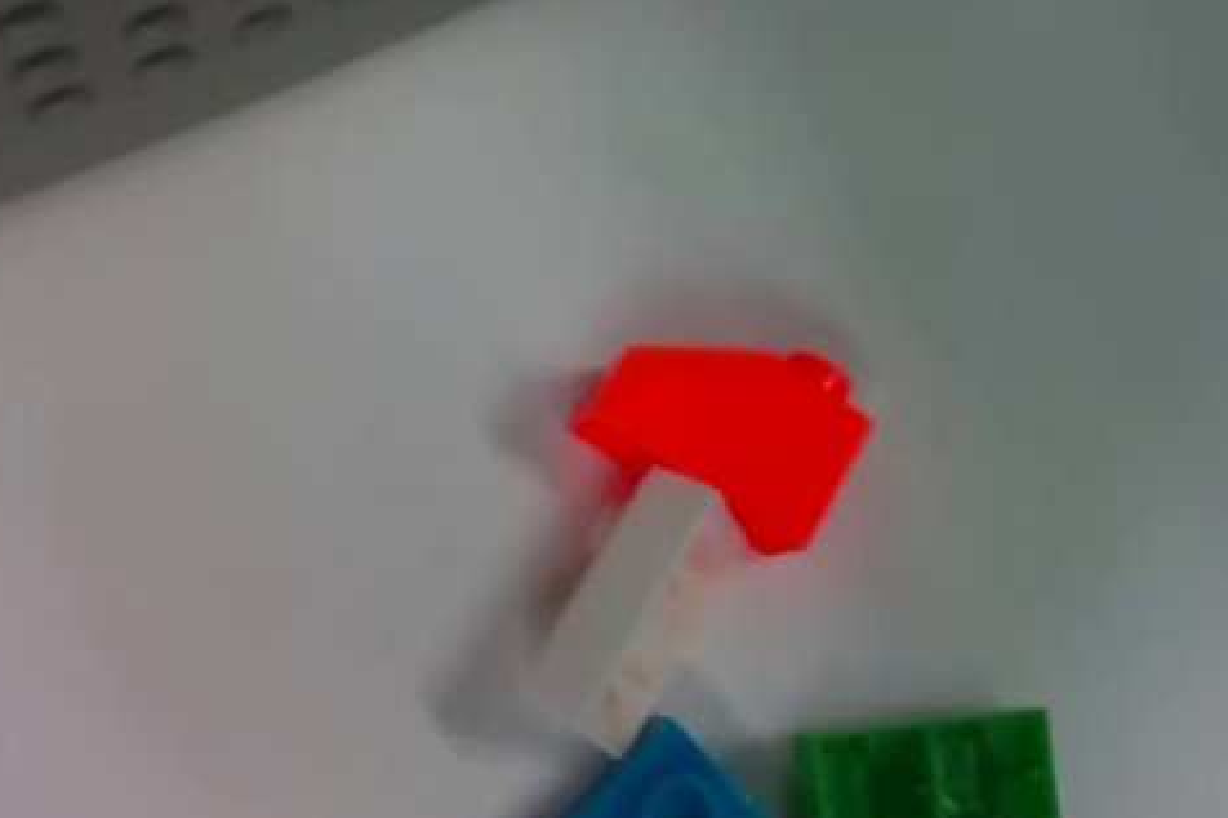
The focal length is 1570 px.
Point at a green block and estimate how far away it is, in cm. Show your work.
Pixel: (955, 785)
Edge pixels: (798, 804), (1054, 772)
Span in the image = √((1054 - 798)² + (804 - 772)²) = 258 px
Real span ≈ 3.3 cm
Distance = focal length × real span / span in the image = 1570 × 3.3 / 258 = 20.1 cm
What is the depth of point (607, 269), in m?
0.200
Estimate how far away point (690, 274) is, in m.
0.203
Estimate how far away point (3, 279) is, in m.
0.179
